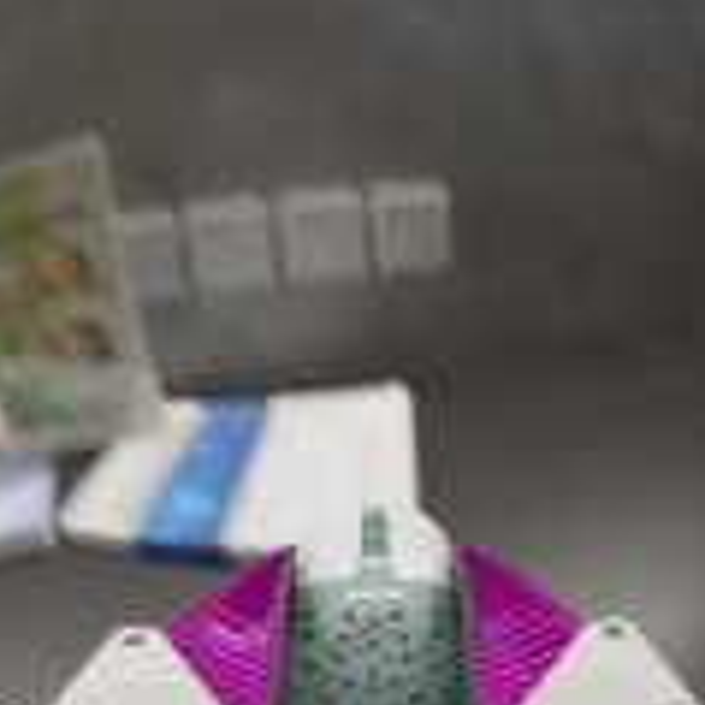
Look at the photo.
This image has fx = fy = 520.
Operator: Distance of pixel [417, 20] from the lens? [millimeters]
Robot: 489 mm
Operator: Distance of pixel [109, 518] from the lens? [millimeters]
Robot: 383 mm
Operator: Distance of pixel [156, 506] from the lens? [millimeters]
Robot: 397 mm
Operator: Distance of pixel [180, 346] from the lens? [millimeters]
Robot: 577 mm
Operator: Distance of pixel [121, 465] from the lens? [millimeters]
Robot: 455 mm
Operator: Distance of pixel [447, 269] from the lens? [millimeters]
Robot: 600 mm
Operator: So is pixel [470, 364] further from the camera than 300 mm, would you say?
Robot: yep
